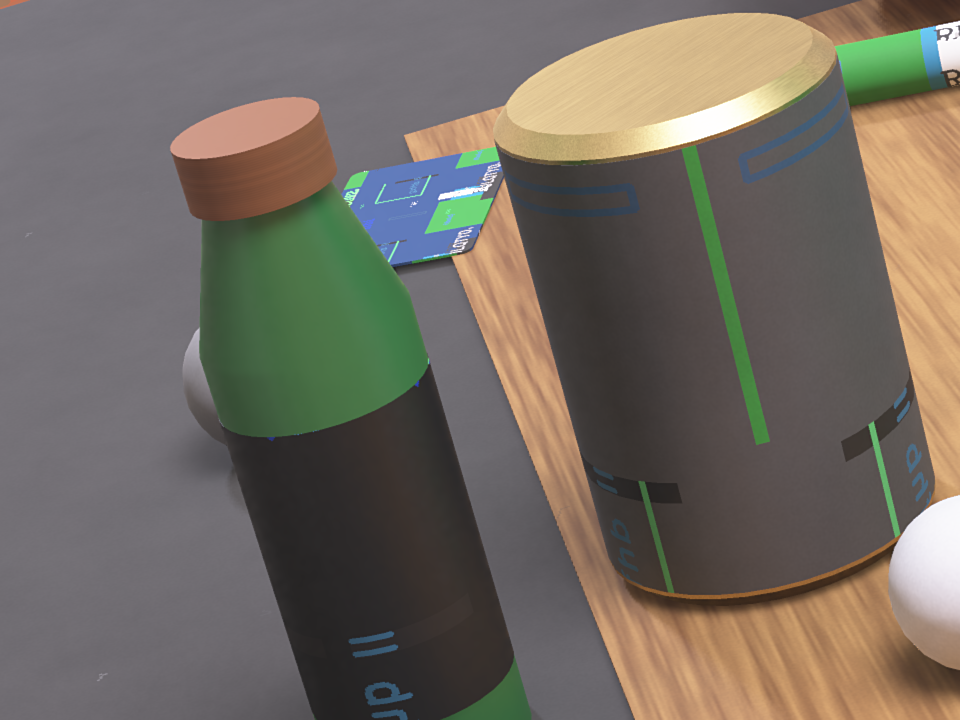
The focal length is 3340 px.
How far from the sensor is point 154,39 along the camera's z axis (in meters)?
1.260

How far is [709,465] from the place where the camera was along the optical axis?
2.279 ft

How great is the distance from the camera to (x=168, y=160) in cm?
111.6

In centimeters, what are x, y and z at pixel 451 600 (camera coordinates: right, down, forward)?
(-0.6, 4.8, 66.6)

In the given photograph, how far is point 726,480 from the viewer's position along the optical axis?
69.6 cm

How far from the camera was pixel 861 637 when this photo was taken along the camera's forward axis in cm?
68.5

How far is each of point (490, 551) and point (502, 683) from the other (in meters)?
0.095

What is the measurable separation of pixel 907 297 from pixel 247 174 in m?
0.258

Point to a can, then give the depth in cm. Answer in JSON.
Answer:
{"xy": [718, 306], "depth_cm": 68.0}

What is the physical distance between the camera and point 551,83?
711 millimetres

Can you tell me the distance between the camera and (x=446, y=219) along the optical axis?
0.982 metres

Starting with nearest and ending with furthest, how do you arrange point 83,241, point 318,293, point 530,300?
point 318,293 → point 530,300 → point 83,241

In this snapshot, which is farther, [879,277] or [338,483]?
[879,277]

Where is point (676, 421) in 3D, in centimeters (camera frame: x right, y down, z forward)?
(4.1, 1.3, 69.2)

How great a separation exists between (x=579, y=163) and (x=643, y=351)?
43 mm

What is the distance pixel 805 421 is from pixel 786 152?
58 millimetres

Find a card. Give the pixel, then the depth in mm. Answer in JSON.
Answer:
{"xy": [426, 204], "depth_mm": 999}

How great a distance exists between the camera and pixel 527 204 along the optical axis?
0.692 meters

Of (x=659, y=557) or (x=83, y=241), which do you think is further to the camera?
(x=83, y=241)
